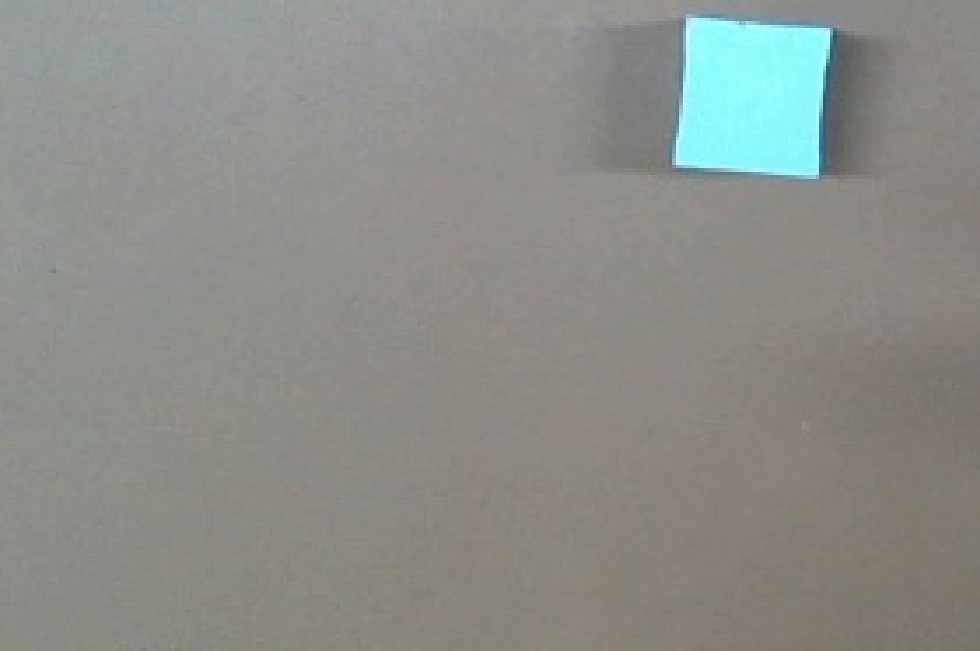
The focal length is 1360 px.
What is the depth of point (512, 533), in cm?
64.5
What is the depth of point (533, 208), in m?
0.620
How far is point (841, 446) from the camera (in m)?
0.633
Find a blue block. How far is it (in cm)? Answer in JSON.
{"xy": [750, 113], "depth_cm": 55.2}
